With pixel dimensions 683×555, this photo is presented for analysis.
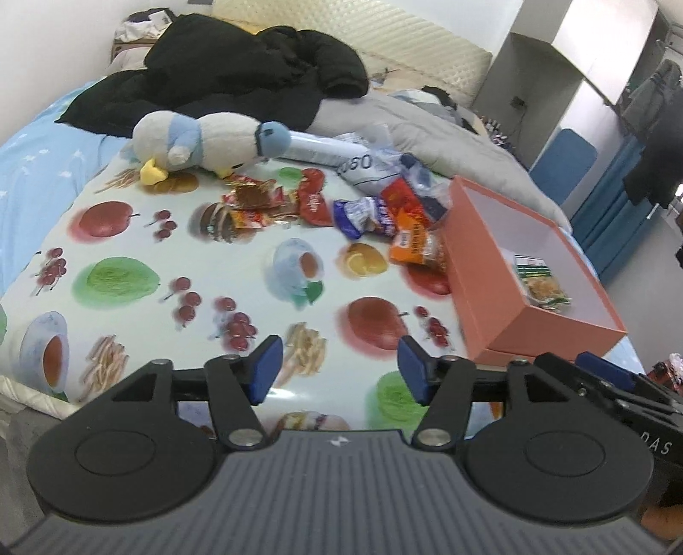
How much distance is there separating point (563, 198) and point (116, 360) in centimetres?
204.1

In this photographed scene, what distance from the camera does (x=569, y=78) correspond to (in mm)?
1359

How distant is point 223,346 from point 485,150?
113.7 cm

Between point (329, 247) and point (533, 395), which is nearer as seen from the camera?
point (533, 395)

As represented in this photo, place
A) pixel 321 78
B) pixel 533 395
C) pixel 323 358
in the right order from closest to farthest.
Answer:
pixel 533 395
pixel 323 358
pixel 321 78

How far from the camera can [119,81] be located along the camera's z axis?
51.9 centimetres

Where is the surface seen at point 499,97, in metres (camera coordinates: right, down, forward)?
(1.112, -1.193, 1.805)

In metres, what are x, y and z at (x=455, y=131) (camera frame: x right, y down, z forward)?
(0.437, -0.520, 1.084)

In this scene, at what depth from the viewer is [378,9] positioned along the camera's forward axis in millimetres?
1419

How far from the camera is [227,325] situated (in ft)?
1.024

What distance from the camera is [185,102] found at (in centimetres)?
56.3

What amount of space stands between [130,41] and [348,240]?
175.1 centimetres

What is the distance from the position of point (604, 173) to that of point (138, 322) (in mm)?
2788

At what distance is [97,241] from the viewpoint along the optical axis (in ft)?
1.039

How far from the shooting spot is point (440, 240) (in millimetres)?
547

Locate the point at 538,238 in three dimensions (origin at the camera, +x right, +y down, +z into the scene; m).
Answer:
(0.464, -0.069, 0.641)

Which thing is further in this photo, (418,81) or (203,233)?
(418,81)

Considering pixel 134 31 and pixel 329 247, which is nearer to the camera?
pixel 329 247

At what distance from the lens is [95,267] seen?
0.954ft

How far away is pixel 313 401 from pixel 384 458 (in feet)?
0.824

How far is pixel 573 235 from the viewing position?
2.047 metres

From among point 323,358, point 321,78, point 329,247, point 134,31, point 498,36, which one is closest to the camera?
point 323,358

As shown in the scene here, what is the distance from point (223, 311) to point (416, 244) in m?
0.319
